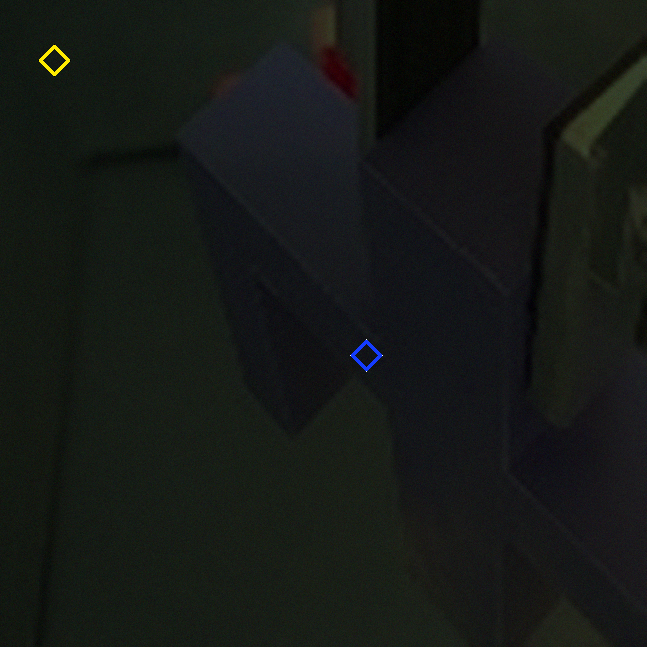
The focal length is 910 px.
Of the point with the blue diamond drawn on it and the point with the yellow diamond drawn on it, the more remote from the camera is the point with the yellow diamond drawn on it.
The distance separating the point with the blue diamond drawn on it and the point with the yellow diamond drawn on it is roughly 524 millimeters.
